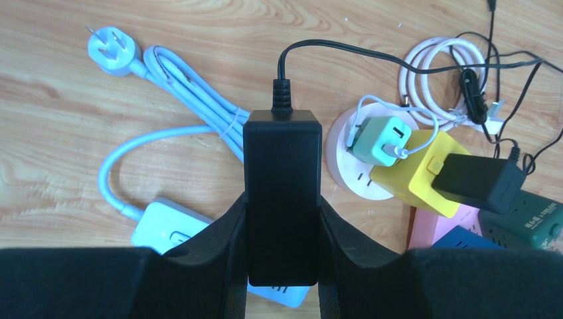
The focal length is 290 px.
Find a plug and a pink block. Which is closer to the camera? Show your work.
Plug: at (384, 133), depth ≈ 24.0 cm
Pink block: at (433, 225), depth ≈ 30.6 cm
Comparison: 24.0 < 30.6
Closer to the camera: plug
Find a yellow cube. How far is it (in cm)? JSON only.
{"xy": [405, 179], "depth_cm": 24.0}
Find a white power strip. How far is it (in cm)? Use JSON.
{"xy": [170, 222], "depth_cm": 24.8}
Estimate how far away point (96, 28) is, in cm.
24.3
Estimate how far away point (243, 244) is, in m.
0.108
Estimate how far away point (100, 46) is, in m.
0.228
